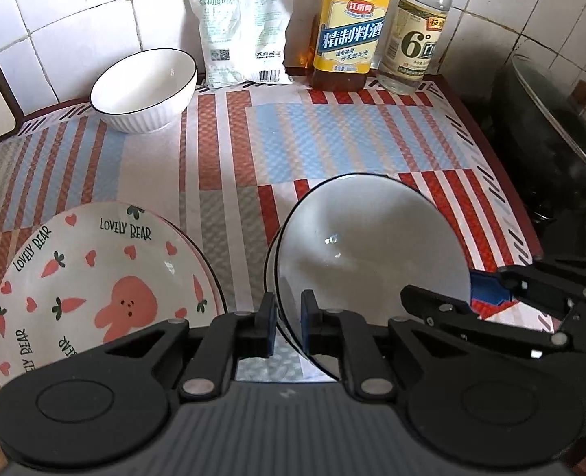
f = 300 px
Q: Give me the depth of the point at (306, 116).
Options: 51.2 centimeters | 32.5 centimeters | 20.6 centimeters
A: 32.5 centimeters
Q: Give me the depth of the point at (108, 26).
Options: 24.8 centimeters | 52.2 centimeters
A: 24.8 centimeters
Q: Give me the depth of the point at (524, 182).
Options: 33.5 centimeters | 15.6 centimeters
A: 33.5 centimeters
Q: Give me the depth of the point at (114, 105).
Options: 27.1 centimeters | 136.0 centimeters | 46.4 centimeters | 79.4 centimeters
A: 27.1 centimeters
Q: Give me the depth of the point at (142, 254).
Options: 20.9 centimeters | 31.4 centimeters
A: 20.9 centimeters
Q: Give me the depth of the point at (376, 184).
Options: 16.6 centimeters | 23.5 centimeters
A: 16.6 centimeters
